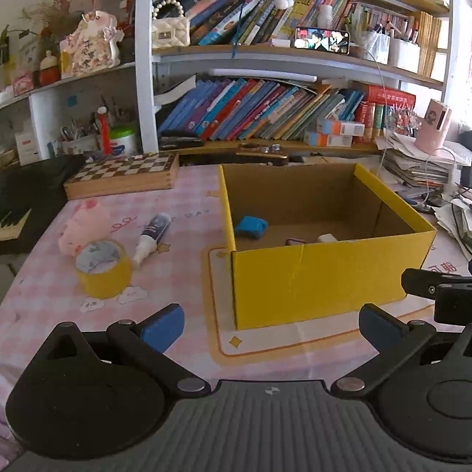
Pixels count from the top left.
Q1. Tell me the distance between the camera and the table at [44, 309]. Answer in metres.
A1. roughly 0.284 m

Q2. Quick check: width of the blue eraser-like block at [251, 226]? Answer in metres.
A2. roughly 0.047 m

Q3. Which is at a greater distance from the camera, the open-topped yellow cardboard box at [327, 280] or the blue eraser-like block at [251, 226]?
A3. the blue eraser-like block

